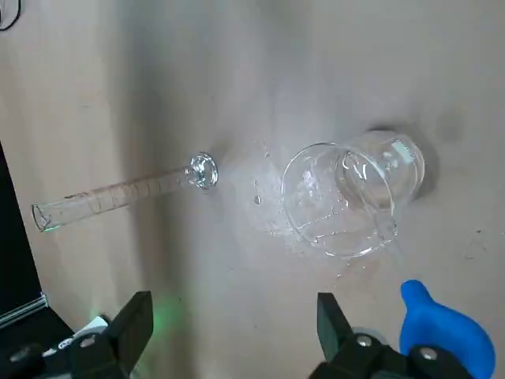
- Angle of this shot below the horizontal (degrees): 48 degrees
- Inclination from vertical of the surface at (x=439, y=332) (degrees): 37 degrees
